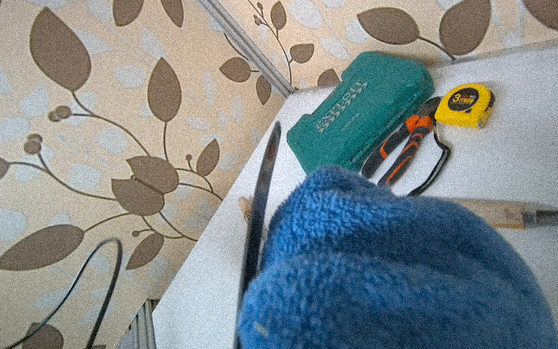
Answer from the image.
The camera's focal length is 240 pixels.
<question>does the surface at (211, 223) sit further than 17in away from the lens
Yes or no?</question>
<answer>Yes.</answer>
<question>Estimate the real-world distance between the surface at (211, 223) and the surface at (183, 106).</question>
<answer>Approximately 12.7in.</answer>
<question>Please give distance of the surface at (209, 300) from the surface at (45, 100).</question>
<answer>Approximately 21.6in.</answer>
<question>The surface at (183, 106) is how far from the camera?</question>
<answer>Approximately 27.7in.</answer>
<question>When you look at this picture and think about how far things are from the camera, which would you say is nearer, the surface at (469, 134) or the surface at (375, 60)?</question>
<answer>The surface at (469, 134).</answer>
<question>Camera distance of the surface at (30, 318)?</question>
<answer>Approximately 24.5in.</answer>
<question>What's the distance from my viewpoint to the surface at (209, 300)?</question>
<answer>Approximately 20.6in.</answer>
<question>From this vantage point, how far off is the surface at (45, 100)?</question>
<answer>Approximately 22.2in.</answer>
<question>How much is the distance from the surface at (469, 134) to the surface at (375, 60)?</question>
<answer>Approximately 8.3in.</answer>
